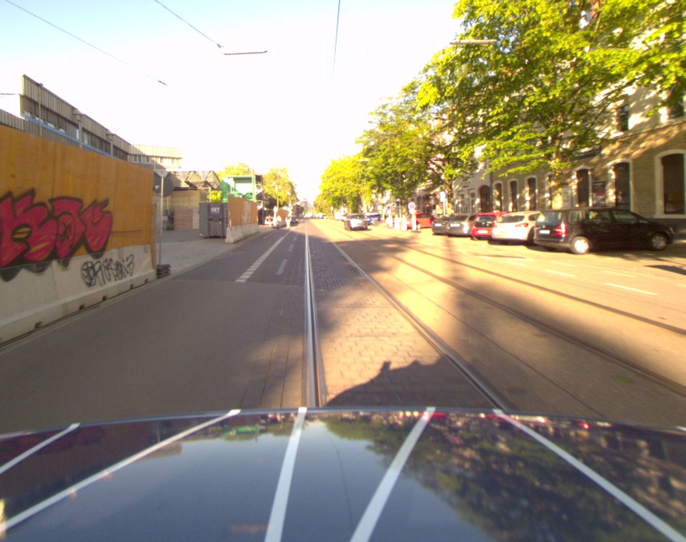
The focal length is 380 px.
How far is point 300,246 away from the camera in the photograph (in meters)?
19.7

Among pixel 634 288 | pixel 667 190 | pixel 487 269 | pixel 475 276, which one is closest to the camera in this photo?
pixel 634 288

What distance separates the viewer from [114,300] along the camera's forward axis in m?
7.88

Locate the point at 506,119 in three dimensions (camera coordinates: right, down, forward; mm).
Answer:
(7668, -7249, 18215)

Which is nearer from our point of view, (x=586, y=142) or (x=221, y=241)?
(x=586, y=142)

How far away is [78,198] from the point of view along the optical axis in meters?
6.41

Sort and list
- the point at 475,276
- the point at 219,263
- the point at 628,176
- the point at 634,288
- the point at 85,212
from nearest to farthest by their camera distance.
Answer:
the point at 85,212, the point at 634,288, the point at 475,276, the point at 219,263, the point at 628,176

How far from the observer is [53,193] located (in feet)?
18.9

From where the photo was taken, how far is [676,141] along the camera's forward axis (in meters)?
16.3

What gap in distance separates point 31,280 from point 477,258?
493 inches

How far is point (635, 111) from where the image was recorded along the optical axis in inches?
705

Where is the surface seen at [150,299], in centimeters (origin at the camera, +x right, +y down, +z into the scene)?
(-436, 63, 823)

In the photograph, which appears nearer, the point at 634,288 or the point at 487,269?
the point at 634,288

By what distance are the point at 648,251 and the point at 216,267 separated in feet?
50.2

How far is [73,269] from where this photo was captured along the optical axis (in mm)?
6511

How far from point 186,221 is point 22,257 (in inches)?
1487

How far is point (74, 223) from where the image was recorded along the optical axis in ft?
21.0

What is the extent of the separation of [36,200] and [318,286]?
5.58 m

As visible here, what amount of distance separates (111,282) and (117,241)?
95cm

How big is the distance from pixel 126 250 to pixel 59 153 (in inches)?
124

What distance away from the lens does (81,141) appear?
42.7 metres

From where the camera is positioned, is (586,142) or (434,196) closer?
(586,142)

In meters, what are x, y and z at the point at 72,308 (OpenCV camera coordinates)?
(-4.84, 0.68, 6.40)
